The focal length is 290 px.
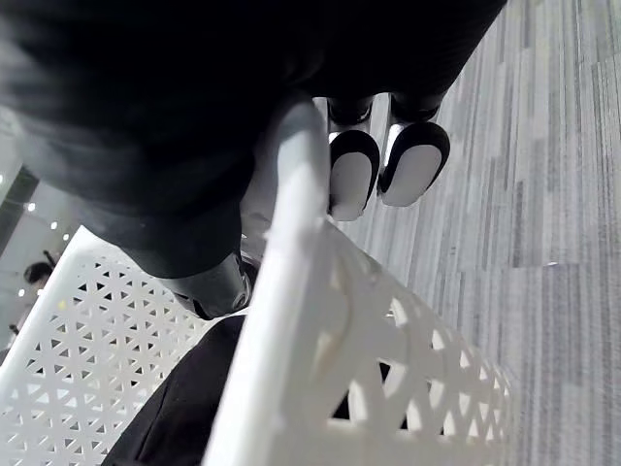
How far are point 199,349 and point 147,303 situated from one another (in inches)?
2.53

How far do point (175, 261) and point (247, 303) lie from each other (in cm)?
3.9

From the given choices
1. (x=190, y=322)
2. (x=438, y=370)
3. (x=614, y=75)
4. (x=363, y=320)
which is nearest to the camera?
(x=363, y=320)

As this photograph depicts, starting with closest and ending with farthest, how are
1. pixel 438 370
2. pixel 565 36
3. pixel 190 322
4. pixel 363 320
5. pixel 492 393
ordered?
pixel 363 320 < pixel 438 370 < pixel 492 393 < pixel 190 322 < pixel 565 36

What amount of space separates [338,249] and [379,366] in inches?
1.31

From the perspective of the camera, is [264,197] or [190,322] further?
[190,322]

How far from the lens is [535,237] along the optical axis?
595mm

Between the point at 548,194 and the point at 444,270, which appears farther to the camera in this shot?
the point at 444,270

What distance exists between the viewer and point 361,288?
0.216 feet

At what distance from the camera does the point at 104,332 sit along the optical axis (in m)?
0.195

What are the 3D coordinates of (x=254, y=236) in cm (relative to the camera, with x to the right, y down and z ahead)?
(-1.4, -0.2, 8.7)

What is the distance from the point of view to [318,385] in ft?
0.173

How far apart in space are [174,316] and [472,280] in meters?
0.679

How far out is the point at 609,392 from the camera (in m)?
0.428

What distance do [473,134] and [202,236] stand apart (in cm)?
97.6

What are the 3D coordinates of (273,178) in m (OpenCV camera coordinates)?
(-0.006, -0.014, 0.062)

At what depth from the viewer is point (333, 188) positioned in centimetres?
11.2

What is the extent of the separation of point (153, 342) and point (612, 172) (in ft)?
2.485

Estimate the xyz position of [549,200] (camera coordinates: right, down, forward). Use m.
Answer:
(0.501, -0.088, 0.593)

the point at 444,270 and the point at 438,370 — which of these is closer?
the point at 438,370

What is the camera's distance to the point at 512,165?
0.690m

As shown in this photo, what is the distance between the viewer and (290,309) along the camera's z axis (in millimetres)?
50

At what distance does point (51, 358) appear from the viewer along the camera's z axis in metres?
0.178
